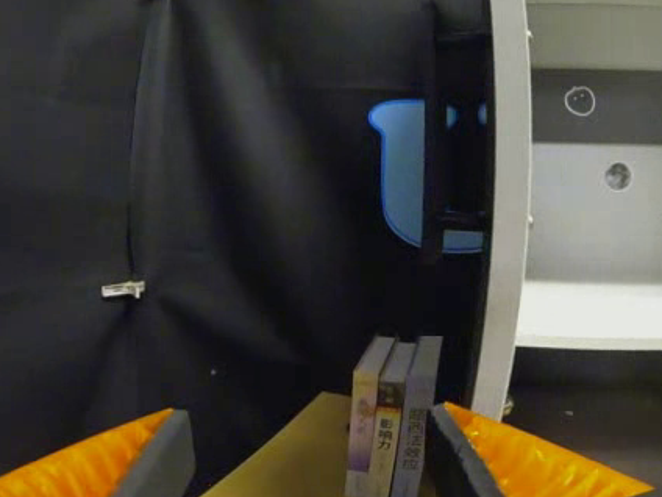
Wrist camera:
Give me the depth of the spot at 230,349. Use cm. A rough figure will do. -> Roughly 108 cm
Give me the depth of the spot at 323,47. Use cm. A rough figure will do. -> Roughly 90 cm
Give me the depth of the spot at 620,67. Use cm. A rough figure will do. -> Roughly 59 cm
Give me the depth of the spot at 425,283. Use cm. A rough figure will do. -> Roughly 96 cm
